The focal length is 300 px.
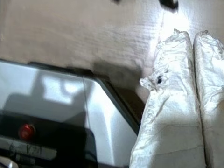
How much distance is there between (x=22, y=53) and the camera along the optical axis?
3.018 ft

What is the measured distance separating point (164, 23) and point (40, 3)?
366mm

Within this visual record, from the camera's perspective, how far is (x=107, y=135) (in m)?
0.597

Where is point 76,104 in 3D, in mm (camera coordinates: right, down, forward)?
(-67, 40, 609)

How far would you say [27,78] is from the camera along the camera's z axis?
63.8 centimetres

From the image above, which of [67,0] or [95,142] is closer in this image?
[95,142]

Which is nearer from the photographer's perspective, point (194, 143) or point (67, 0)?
point (194, 143)

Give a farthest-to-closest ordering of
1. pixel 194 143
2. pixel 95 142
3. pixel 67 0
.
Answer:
pixel 67 0, pixel 95 142, pixel 194 143

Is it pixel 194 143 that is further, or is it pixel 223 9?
pixel 223 9

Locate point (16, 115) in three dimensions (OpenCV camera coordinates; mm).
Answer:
(-189, 62, 653)

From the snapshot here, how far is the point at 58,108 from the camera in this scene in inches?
24.49

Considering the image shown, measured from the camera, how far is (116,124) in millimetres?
590

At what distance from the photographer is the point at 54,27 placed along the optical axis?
0.888m

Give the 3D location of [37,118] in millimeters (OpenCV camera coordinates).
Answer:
(-145, 68, 639)

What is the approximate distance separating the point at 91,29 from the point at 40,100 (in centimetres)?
30.4

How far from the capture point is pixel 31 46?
91.0 centimetres

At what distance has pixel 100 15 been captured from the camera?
2.782 ft

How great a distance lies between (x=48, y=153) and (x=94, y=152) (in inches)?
3.83

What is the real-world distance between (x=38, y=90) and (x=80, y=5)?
334 millimetres

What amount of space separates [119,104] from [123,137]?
63 millimetres

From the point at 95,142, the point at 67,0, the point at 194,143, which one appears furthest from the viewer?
the point at 67,0

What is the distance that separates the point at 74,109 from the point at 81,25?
13.11 inches

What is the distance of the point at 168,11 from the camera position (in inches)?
31.22
